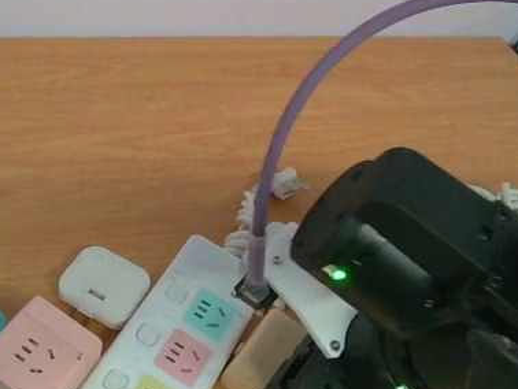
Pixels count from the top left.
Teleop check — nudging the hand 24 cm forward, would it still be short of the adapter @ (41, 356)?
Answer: Nope
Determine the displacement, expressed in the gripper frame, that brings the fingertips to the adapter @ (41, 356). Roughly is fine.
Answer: 11 cm left, then 19 cm down, then 19 cm forward
